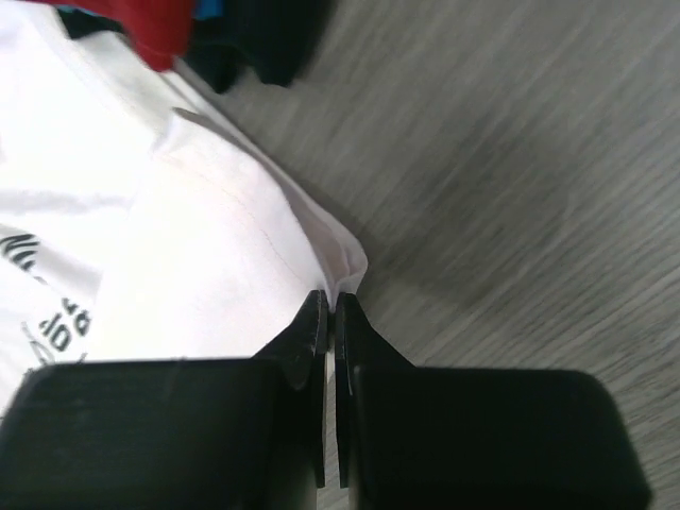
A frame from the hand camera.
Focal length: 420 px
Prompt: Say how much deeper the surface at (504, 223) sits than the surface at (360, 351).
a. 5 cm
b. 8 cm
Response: a

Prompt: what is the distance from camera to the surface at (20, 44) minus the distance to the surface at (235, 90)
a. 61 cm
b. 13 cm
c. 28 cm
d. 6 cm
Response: d

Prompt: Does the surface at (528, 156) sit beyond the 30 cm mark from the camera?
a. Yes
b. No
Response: b

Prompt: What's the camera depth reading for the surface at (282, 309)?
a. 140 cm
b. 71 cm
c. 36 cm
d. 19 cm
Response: d

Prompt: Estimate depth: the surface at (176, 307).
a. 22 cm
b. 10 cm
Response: a

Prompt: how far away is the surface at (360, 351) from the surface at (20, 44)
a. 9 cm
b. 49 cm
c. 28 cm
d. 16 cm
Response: c

